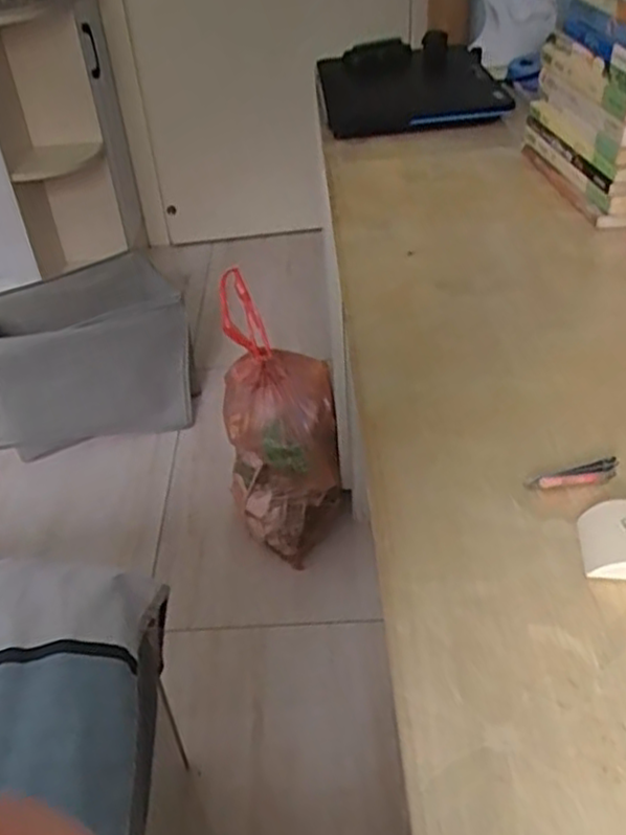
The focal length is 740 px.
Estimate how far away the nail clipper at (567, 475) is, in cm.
45.8
